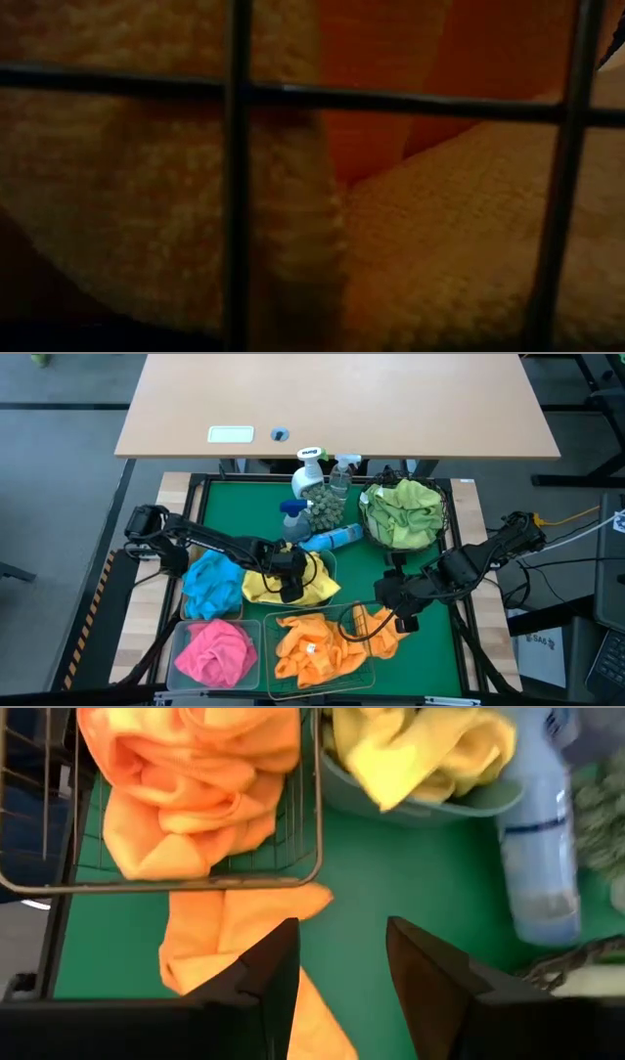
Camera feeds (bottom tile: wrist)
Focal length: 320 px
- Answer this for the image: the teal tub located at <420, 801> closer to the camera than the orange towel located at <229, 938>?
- yes
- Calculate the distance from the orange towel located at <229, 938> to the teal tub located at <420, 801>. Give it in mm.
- approx 219 mm
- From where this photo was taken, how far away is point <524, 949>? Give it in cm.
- Its depth is about 37.5 cm.
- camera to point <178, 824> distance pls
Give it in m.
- Around 0.268 m.
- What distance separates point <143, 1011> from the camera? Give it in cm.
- Close to 3.4 cm.
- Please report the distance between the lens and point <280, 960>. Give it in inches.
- I'd say 2.9 in.
